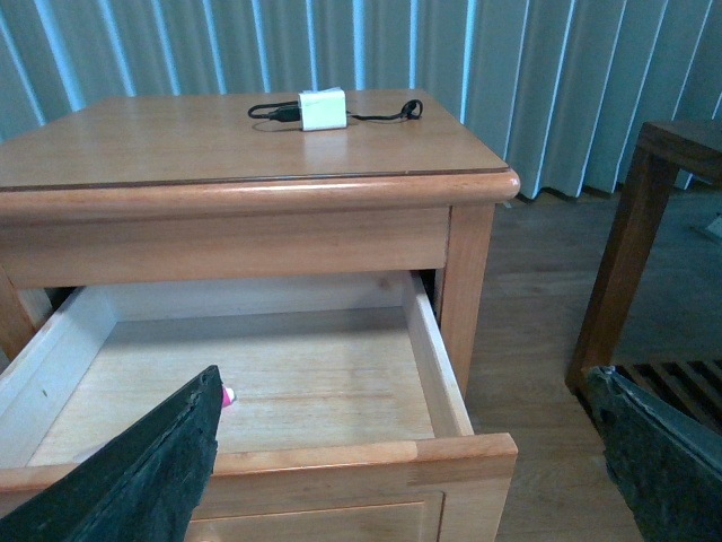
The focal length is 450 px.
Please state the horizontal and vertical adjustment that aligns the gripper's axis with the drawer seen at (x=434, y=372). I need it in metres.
Right 0.051 m, down 0.182 m.

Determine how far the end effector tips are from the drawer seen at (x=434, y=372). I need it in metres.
0.279 m.

